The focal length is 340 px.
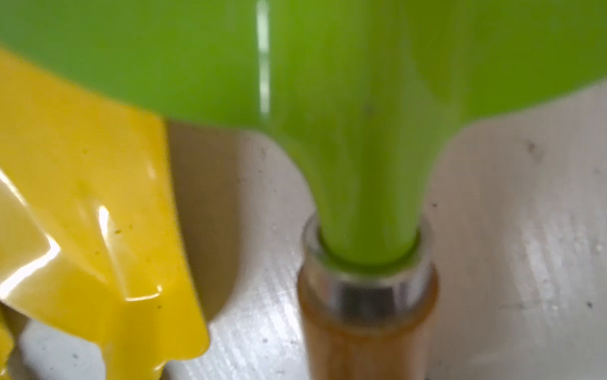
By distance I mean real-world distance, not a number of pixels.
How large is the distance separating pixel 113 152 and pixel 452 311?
8.7 centimetres

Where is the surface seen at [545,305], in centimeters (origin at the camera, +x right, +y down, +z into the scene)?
(5.9, 2.6, 7.2)

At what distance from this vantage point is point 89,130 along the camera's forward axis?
83 mm

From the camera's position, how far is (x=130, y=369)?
0.107 metres

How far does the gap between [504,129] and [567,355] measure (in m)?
0.057

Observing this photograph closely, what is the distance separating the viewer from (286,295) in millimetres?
93

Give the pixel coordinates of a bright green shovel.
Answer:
[339,50]

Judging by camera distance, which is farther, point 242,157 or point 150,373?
point 150,373

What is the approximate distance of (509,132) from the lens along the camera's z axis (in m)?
0.065

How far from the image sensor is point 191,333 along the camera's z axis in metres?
0.093

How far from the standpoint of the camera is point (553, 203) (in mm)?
65

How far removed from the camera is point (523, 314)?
0.074 meters

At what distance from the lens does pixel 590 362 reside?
2.81 inches

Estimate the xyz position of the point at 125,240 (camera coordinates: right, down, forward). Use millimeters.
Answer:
(-43, 12, 91)

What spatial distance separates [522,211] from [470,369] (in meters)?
0.044

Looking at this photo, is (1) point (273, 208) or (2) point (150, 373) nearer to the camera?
(1) point (273, 208)

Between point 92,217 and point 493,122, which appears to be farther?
point 92,217

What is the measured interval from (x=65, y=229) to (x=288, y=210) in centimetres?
5.8
